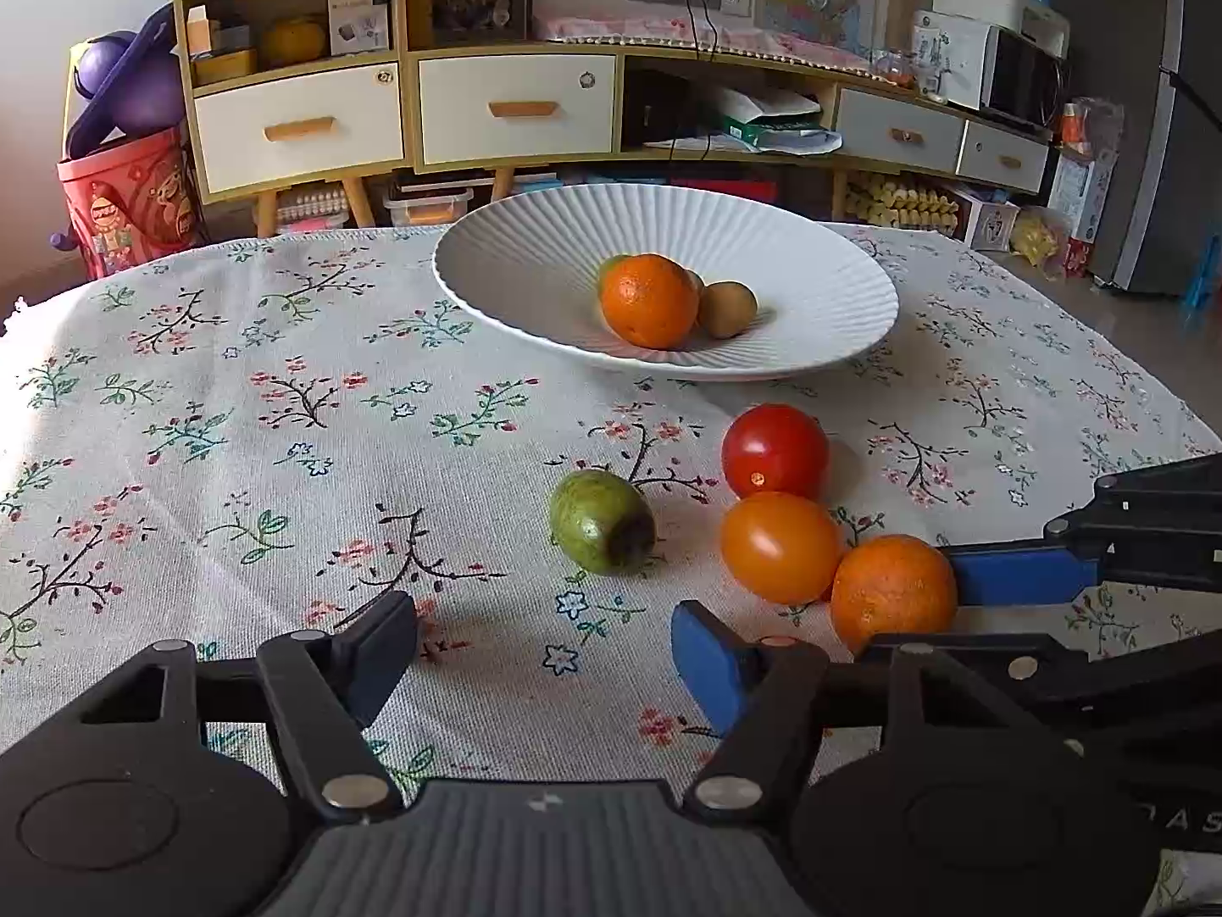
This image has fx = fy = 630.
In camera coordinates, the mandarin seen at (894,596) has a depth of 0.134 m.
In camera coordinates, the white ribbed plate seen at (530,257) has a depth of 0.300 m.
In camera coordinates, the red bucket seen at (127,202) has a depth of 0.864 m.
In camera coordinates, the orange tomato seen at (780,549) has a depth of 0.161 m.
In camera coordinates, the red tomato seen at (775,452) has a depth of 0.185 m.
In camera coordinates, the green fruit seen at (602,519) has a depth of 0.165 m.
